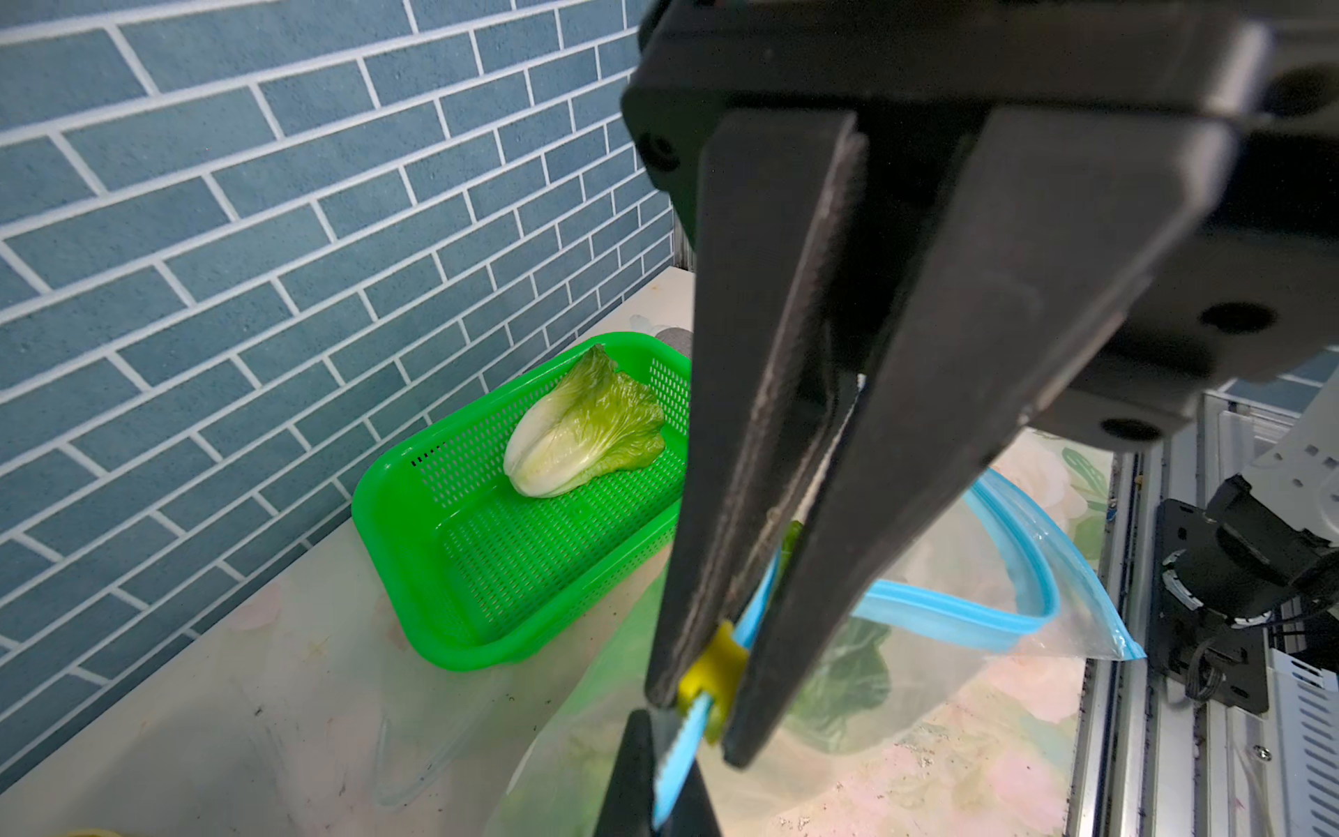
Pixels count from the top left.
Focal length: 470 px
[request] What's the grasp width for the cabbage in centimetres?
[reply] 10.9 cm
[request] Can u tell how long the cabbage is
Measure in centimetres.
[reply] 16.6 cm
[request] What is the distance between the camera and the green basket in centimetres?
[reply] 49.8 cm
